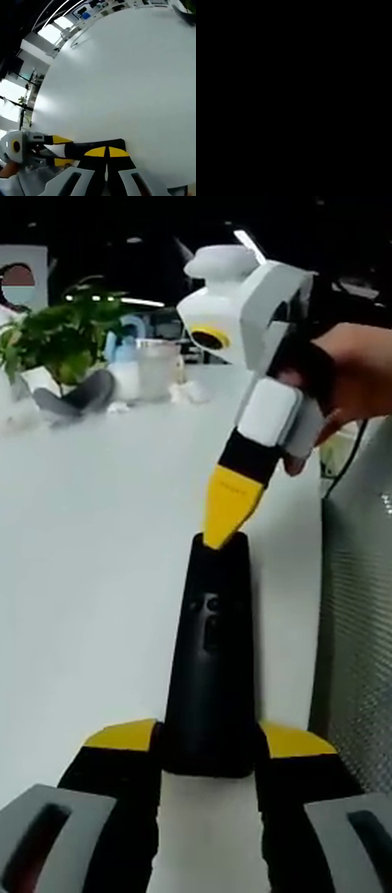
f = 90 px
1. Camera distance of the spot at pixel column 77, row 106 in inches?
8.5 inches
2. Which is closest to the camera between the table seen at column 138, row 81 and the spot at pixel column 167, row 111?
The spot at pixel column 167, row 111
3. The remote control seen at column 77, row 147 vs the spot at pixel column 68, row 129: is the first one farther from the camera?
No
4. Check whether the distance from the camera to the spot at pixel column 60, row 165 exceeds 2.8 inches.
Yes
